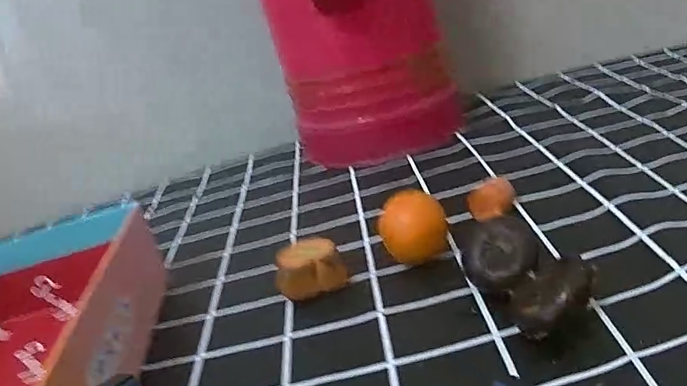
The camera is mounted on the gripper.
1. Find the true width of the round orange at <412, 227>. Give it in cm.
3.4 centimetres.
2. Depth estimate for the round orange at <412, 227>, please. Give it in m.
0.286 metres.
